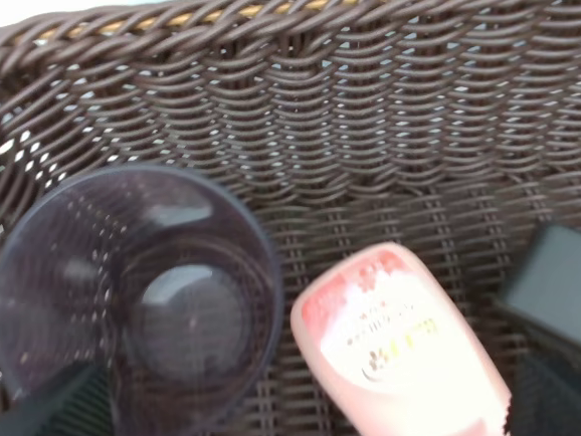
**Question:** The pink bottle at pixel (400, 354) vs the translucent mauve cup at pixel (134, 303), which is nearer the lens?
[1] the translucent mauve cup
[2] the pink bottle
**Answer:** [2]

**Question:** Next, the distance between the spot at (167, 149) and the pink bottle at pixel (400, 354).
[1] 0.391 m
[2] 0.210 m
[3] 0.060 m
[4] 0.112 m
**Answer:** [4]

**Question:** the spot at (167, 149) further from lens than the spot at (535, 41)
[1] No
[2] Yes
**Answer:** [2]

**Question:** Please report the distance between the lens and the spot at (188, 371).
[1] 0.443 m
[2] 0.242 m
[3] 0.132 m
[4] 0.810 m
**Answer:** [2]

**Question:** The spot at (336, 141) is how far from the camera?
[1] 0.235 m
[2] 0.444 m
**Answer:** [1]

**Question:** Could you check if the spot at (79, 165) is closer to the camera than 0.5 m?
[1] Yes
[2] No
**Answer:** [1]

